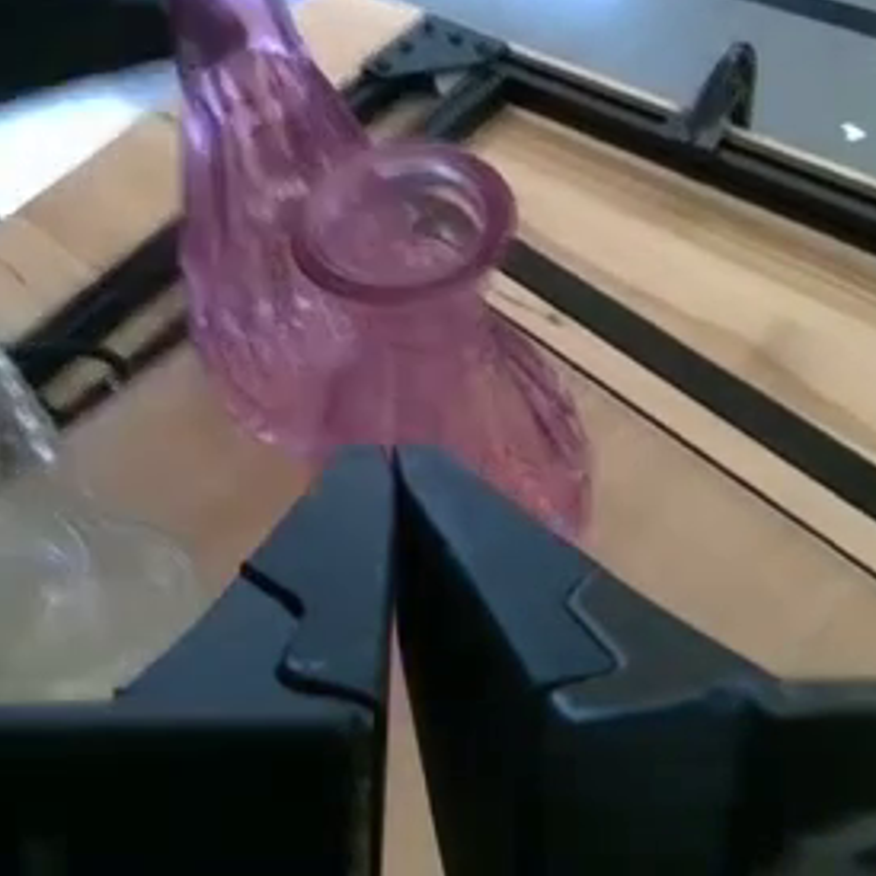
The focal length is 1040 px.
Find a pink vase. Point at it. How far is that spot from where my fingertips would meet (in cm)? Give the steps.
Where the fingertips would meet: pixel (389, 481), depth ≈ 10.9 cm
Pink vase: pixel (266, 126), depth ≈ 22.1 cm
Forward = object depth - fingertip depth = 22.1 - 10.9 = 11.2 cm
Right of the fingertips ≈ -1.5 cm
Down from the fingertips ≈ -5.6 cm
Straight-line distance = sqrt(forward^2 + right^2 + down^2) = sqrt(11.2^2 + (-1.5)^2 + (-5.6)^2) = 12.6 cm
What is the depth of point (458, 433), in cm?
19.4
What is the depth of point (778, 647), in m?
0.222
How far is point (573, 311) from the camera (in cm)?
24.9
